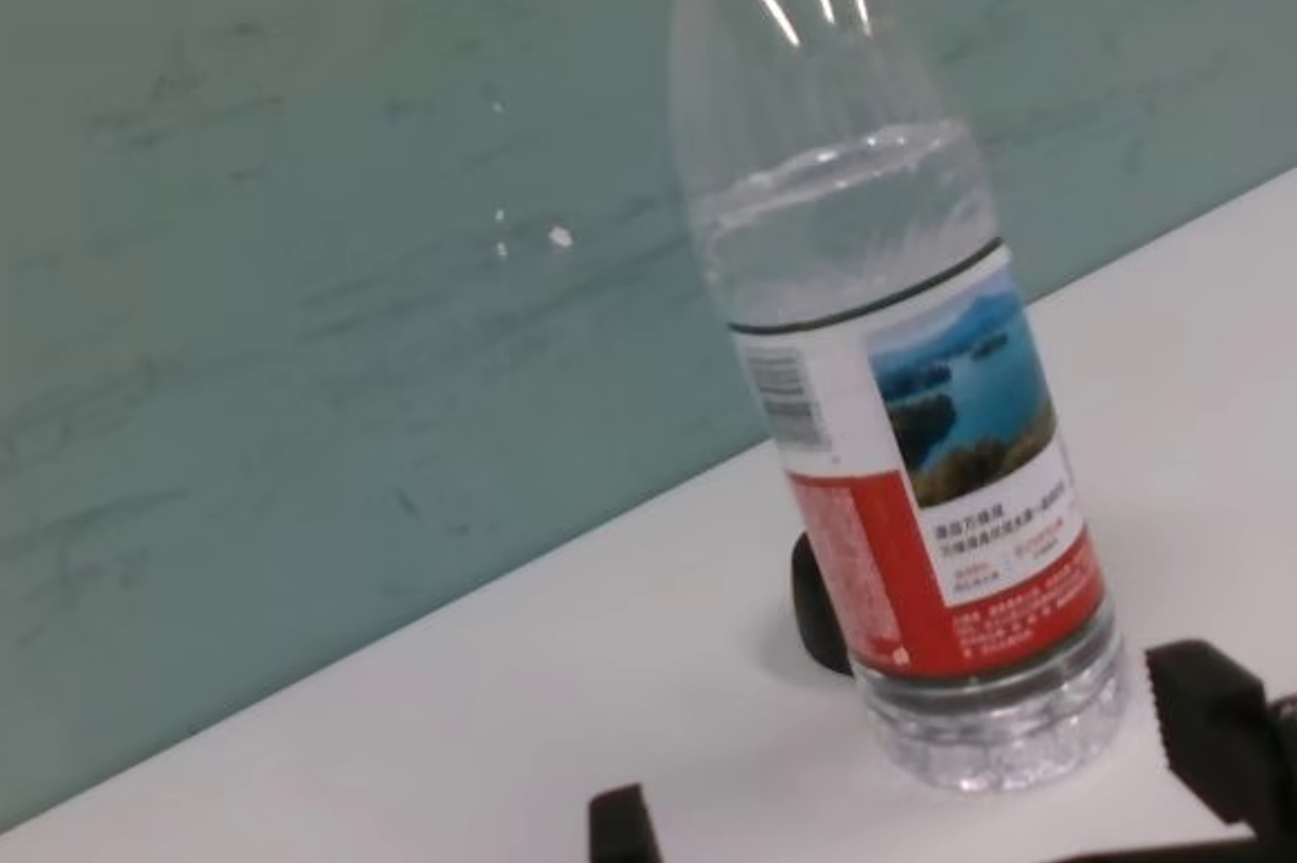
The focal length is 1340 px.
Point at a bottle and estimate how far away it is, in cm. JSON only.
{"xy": [853, 253], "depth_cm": 27.2}
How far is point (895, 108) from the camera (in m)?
0.273
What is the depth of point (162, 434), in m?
0.519
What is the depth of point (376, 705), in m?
0.505
